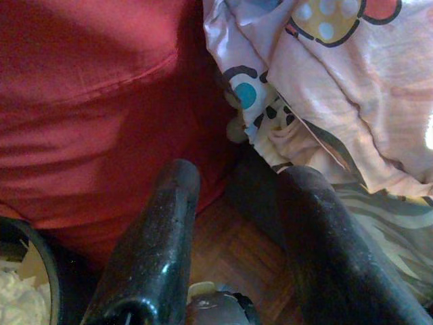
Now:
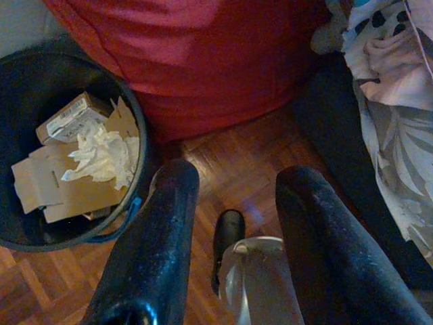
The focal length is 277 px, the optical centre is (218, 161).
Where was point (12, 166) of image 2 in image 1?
out of view
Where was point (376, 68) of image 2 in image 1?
[284, 154]
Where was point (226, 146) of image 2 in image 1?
hidden
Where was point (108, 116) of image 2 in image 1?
[21, 260]
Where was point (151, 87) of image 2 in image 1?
[62, 220]
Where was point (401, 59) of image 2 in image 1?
[301, 144]
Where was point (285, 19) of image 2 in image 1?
[193, 123]
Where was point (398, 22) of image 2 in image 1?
[286, 114]
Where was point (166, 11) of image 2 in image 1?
[52, 148]
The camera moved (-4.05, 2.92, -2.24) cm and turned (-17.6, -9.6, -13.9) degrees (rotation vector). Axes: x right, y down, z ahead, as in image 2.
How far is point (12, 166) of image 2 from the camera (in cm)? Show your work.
Same point in image 1: out of view, so can't triangulate
Depth by eye ~ 49.2 cm
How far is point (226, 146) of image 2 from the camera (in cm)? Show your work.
Same point in image 1: hidden, so can't triangulate
Depth by eye ~ 66.2 cm
